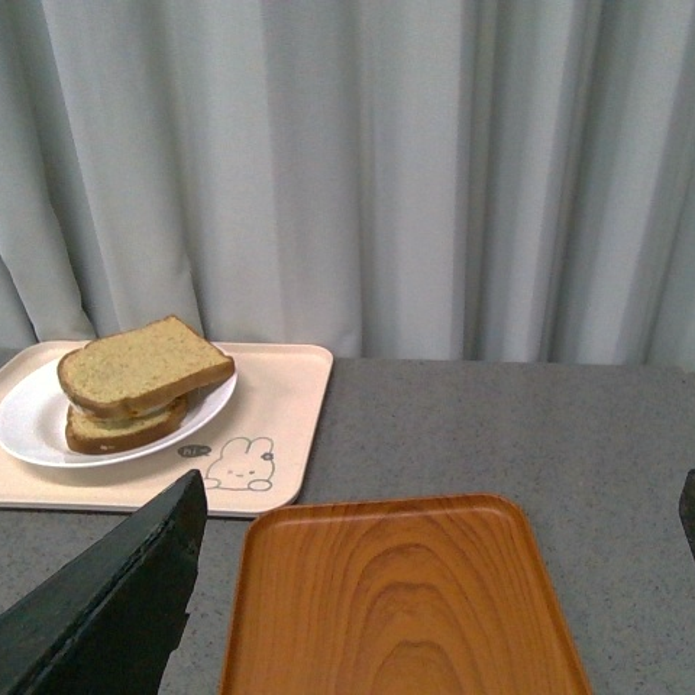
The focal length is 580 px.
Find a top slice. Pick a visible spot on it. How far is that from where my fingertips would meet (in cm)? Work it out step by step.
Where the fingertips would meet: pixel (429, 484), depth ≈ 10.0 cm
Top slice: pixel (125, 375), depth ≈ 52.4 cm
Forward = object depth − fingertip depth = 52.4 − 10.0 = 42.4 cm
Right of the fingertips ≈ -24.4 cm
Down from the fingertips ≈ -0.3 cm
Straight-line distance = √(forward² + right² + down²) = √(42.4² + (-24.4)² + (-0.3)²) = 48.9 cm
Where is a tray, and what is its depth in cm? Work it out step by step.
Pixel: (427, 594)
Opposite edges: (236, 595), (555, 595)
Span in pixels = 555 − 236 = 319 px
Real span ≈ 22.2 cm
Distance from the camera = focal length × real span / span in pixels = 580 × 22.2 / 319 = 40.4 cm
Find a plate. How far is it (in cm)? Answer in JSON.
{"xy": [31, 411], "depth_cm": 58.6}
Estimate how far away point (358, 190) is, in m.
0.611
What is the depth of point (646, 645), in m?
0.374
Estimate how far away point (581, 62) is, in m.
0.540
